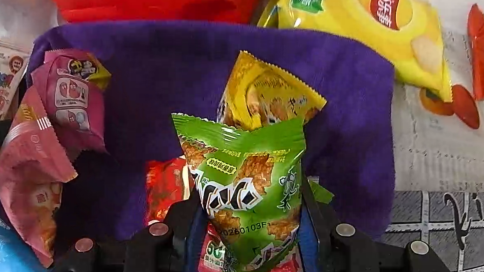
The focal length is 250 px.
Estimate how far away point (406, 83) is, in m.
0.198
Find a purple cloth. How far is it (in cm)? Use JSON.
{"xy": [166, 68], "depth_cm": 20.9}
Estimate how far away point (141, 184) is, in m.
0.161
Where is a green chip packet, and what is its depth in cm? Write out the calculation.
Pixel: (246, 176)
Opposite edges: (201, 204), (301, 172)
Span in pixels = sqrt((301 - 201)^2 + (204 - 172)^2) = 105 px
Physical span ≈ 4.0 cm
Distance = focal length * physical span / span in pixels = 250 * 4.0 / 105 = 9.5 cm
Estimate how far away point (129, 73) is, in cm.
21.1
